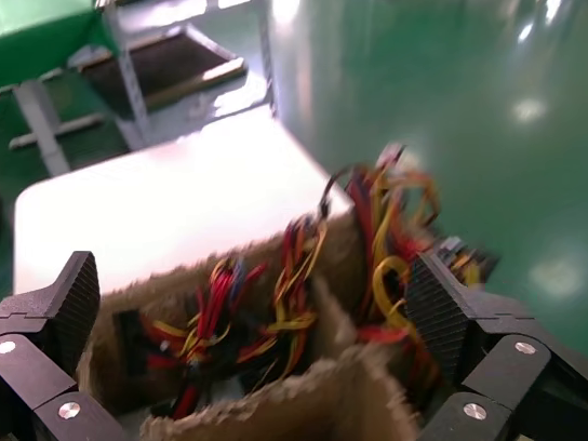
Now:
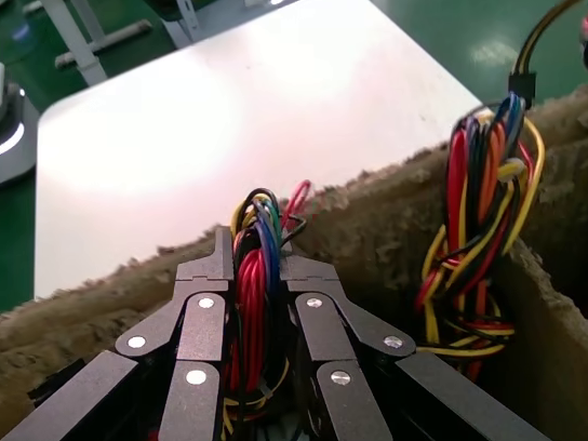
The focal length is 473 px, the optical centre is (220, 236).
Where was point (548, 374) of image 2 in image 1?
[325, 334]
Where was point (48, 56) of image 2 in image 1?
[3, 138]
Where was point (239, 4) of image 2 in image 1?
[184, 114]
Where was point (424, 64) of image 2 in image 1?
[317, 179]
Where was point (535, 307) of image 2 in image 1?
[321, 305]
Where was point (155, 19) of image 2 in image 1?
[108, 116]
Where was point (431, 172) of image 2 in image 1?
[280, 245]
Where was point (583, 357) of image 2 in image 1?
[334, 322]
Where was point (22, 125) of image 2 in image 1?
out of view
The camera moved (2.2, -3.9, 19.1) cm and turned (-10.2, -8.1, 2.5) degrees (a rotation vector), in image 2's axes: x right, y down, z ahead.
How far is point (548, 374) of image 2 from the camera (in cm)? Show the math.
In image 1: (325, 334)
Lens distortion: small
With the camera's turn undone = (325, 334) rotated by (10.2, 8.1, -2.5) degrees = (398, 244)
Shift in x = 398 − 548 = -150 px
Pixels from centre = 398 − 220 = 178 px
Depth = (focal length × move right − pixels from centre × move ahead) / shift = (473 × 2.2 − 178 × 19.1) / (-150) = (1040.6 − 3399.8) / (-150) = -2359.2 / (-150) = 15.7 cm
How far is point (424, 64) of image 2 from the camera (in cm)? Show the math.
In image 1: (317, 179)
Lens distortion: small
With the camera's turn undone = (317, 179) rotated by (10.2, 8.1, -2.5) degrees = (390, 80)
Shift in x = 390 − 424 = -34 px
Pixels from centre = 390 − 220 = 170 px
Depth = (focal length × move right − pixels from centre × move ahead) / shift = (473 × 2.2 − 170 × 19.1) / (-34) = (1040.6 − 3247) / (-34) = -2206.4 / (-34) = 64.9 cm
